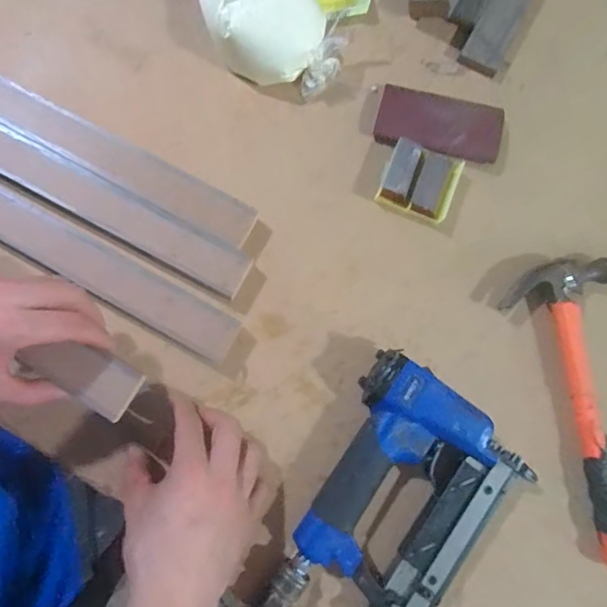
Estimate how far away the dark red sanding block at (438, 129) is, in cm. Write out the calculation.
Endpoints: (377, 112), (502, 139)
Physical size ≈ 12.0 cm
Size in the image = √((502 - 377)² + (139 - 112)²) = 128 px
Focal length ≈ 470 px
Distance = focal length × physical size / size in the image = 470 × 12.0 / 128 = 44.1 cm
